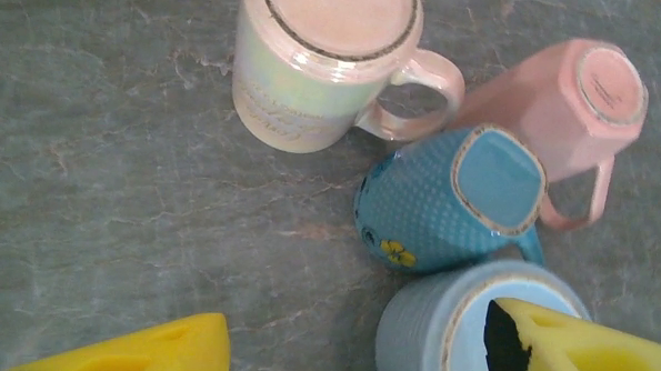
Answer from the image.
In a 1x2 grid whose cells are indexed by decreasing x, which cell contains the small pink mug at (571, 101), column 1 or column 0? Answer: column 0
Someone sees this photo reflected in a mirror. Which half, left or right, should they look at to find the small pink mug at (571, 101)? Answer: left
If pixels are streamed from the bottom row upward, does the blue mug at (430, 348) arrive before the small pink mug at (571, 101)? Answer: yes
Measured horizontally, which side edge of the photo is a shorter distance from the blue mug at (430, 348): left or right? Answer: right
